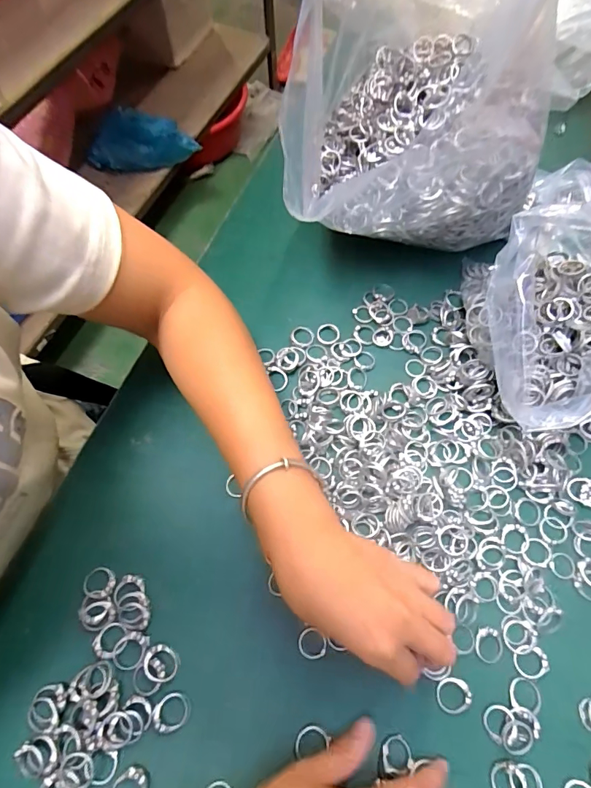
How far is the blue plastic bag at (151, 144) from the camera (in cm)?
116.6
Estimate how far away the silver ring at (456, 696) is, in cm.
29.4
